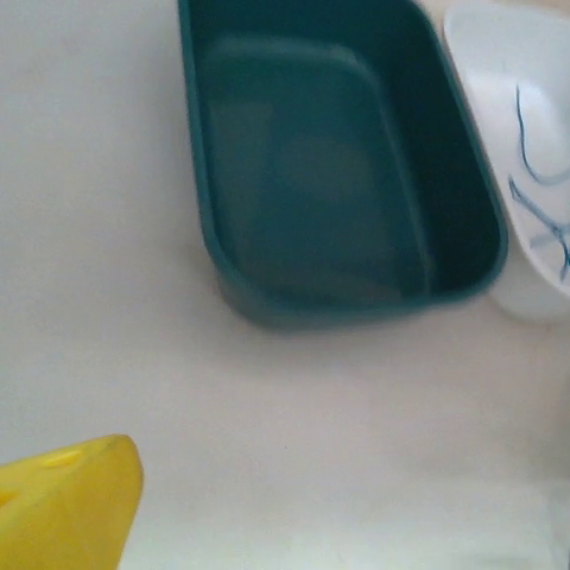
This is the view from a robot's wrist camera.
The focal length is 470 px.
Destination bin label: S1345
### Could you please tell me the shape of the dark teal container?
Rectangular with rounded corners

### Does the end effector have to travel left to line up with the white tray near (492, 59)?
No

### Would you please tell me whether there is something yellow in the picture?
Yes, there is.

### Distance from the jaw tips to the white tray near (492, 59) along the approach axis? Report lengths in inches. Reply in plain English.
Looks like 14.5 in.

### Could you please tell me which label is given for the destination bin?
The destination bin label is S1345.

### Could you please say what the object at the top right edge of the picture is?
A white container with blue lines

